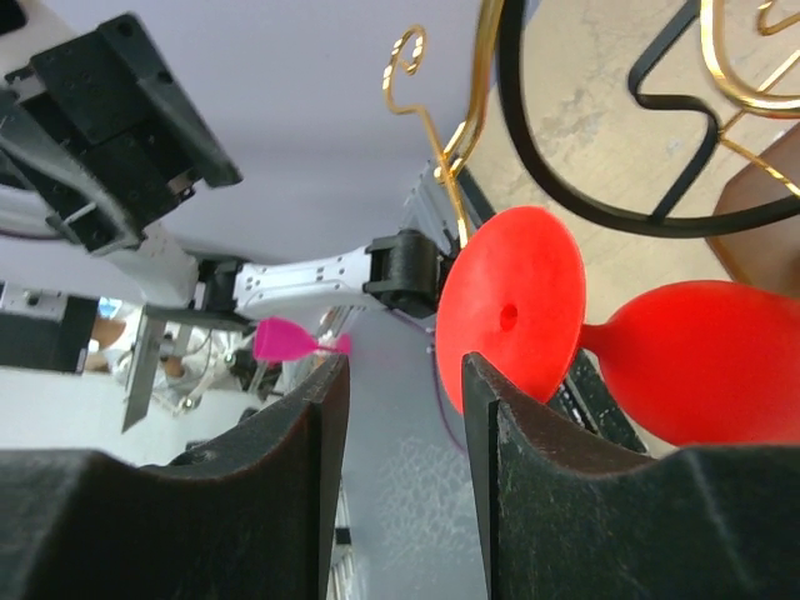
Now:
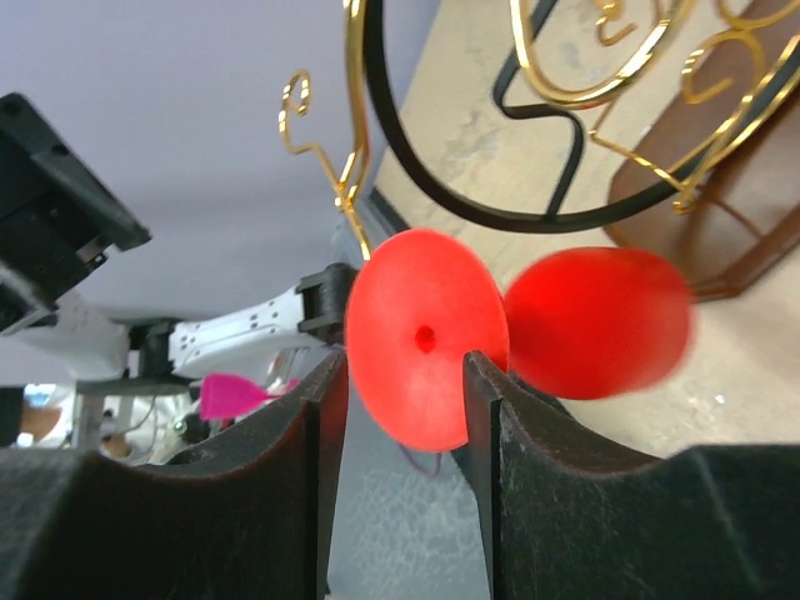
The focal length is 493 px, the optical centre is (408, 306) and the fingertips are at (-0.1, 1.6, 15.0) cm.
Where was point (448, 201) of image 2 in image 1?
[549, 188]
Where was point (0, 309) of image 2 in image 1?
[94, 230]
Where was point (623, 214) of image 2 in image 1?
[735, 227]
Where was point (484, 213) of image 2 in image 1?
[587, 204]
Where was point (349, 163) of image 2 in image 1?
[457, 133]
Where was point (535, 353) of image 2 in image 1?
[631, 372]
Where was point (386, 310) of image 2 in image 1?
[479, 285]
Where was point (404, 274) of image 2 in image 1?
[503, 254]
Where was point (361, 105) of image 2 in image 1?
[485, 75]
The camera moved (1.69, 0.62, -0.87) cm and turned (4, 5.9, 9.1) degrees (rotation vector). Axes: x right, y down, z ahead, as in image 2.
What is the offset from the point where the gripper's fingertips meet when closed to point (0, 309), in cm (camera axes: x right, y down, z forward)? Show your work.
Match in image 1: (94, 230)
Lens distortion: small, but there's too little parallax to triangulate reliably
Depth by eye: about 26.4 cm
Right of the camera: about -22.2 cm
Down from the camera: about 0.1 cm
Offset = (right, down, depth) - fingertips = (-22.2, 0.1, 26.4) - (-0.1, 1.6, 15.0) = (-22.1, -1.5, 11.4) cm
Is that point where the fingertips would close? no
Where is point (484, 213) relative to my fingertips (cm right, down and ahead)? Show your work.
Match in image 1: (587, 204)
Lens distortion: small
With the camera's turn undone = (587, 204) rotated by (-4, -5.9, -9.1) degrees = (515, 220)
Disparity in x = 515 - 484 = 31 px
Pixels from centre = 515 - 408 = 107 px
Depth = (focal length * move right - pixels from centre * move ahead) / disparity = (493 * 1.69 - 107 * (-0.87)) / 31 = (833.17 - (-93.09)) / 31 = 926.26 / 31 = 29.9 cm
Right of the camera = (x - centre x) * depth / focal length = (484 - 408) * 29.9 / 493 = 4.6 cm
Down from the camera = (y - centre y) * depth / focal length = (213 - 306) * 29.9 / 493 = -5.6 cm
Offset = (right, down, depth) - fingertips = (4.6, -5.6, 29.9) - (-0.1, 1.6, 15.0) = (4.7, -7.2, 14.9) cm
Is that point where the fingertips would close? no
